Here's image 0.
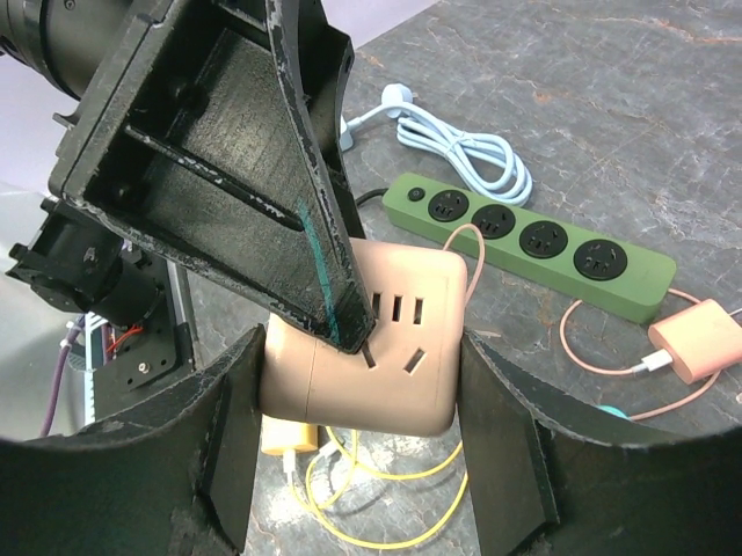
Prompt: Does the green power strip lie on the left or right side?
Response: right

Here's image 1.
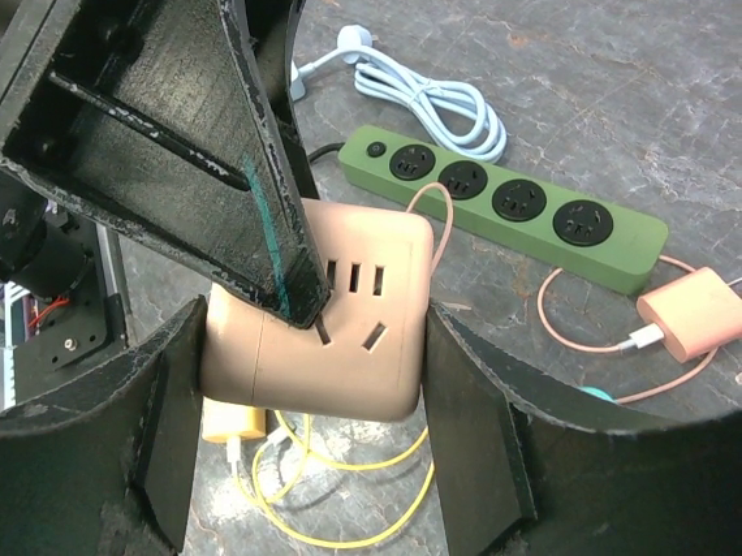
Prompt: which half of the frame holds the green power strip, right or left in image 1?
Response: right

